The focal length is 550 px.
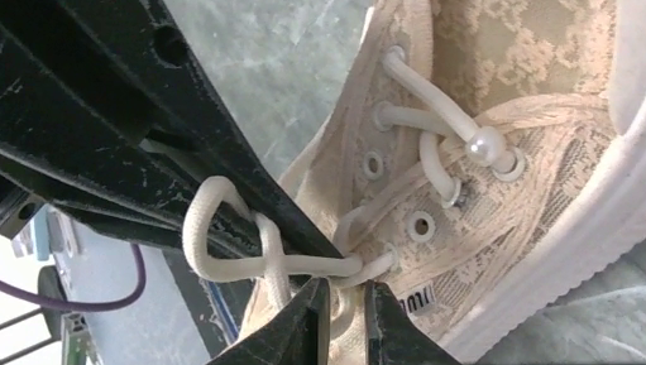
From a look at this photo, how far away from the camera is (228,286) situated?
0.39 metres

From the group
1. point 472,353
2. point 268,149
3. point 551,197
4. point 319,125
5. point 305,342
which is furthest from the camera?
point 268,149

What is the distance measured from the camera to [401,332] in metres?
0.10

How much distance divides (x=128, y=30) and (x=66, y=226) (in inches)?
27.75

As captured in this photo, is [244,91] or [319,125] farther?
[244,91]

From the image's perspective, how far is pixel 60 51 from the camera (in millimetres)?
122

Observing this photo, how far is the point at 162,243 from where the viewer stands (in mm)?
169

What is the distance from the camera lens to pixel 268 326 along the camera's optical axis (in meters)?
0.11

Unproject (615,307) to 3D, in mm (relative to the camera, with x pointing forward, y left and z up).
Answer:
(160, -90, -39)

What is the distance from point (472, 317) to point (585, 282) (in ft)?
0.15

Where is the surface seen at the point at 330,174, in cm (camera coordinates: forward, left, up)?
(17.9, -0.3, 0.2)

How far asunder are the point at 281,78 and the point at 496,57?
16.3 cm

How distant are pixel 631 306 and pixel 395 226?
0.250 feet

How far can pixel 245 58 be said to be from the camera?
321mm

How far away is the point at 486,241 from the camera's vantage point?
0.448 feet

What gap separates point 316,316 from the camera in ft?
0.40

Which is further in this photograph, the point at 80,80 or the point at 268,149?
the point at 268,149

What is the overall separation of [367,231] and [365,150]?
0.02 meters

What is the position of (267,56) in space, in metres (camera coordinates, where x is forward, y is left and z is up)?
(0.302, 0.029, 0.067)

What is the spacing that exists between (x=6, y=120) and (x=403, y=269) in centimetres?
10.1

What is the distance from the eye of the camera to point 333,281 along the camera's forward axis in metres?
0.17

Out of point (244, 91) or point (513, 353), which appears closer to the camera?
point (513, 353)

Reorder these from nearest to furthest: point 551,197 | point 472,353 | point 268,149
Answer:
point 551,197 → point 472,353 → point 268,149
